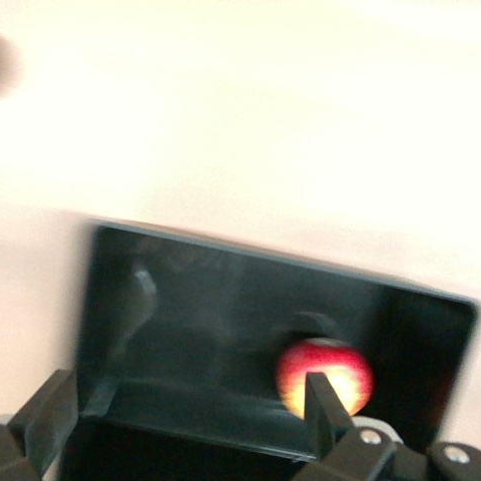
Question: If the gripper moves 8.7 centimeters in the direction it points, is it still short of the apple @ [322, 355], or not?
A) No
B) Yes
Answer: B)

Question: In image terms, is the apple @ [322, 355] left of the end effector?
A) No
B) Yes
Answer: A)

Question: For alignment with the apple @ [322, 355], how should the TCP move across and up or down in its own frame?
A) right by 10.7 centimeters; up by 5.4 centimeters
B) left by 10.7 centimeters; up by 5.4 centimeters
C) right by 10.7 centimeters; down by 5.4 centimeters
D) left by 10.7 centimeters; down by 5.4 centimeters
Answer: C)

